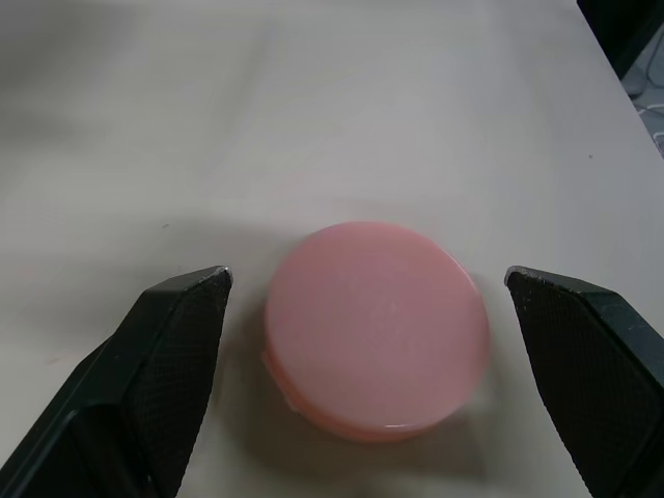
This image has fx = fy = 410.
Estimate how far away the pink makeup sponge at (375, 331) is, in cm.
9.8
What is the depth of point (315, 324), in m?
0.094
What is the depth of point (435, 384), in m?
0.090
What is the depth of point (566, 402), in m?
0.074
